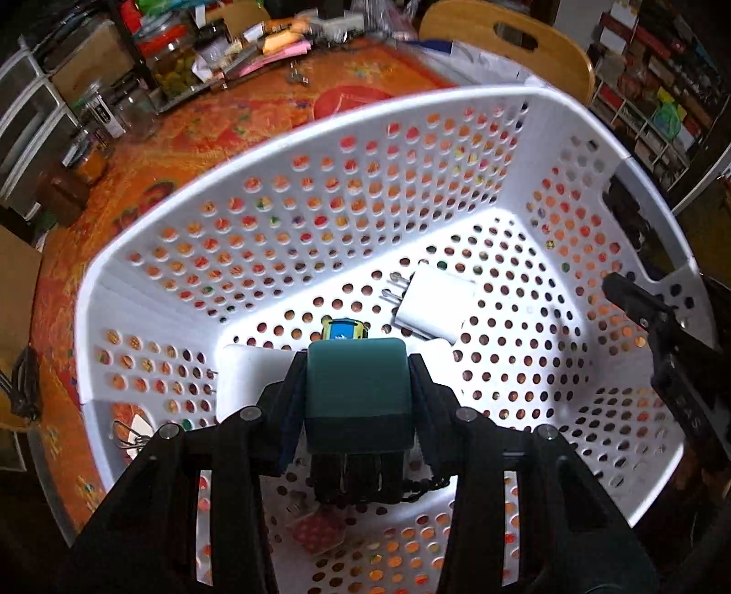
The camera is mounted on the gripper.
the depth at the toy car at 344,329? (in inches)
Close to 7.3 in.
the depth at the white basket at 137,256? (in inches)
Close to 4.6 in.
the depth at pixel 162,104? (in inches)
Close to 14.4 in.
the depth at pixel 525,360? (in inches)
Close to 7.6 in.
